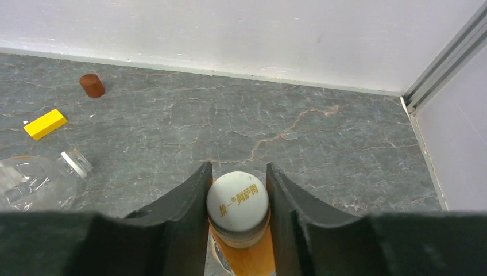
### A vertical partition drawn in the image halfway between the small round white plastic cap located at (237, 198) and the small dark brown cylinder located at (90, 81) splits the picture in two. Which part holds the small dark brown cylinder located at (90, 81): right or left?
left

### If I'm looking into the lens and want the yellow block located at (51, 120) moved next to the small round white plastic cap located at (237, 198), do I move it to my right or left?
left

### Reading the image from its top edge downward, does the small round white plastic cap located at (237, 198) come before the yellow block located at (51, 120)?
no

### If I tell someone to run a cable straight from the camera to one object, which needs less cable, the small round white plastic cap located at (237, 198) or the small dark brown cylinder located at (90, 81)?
the small round white plastic cap

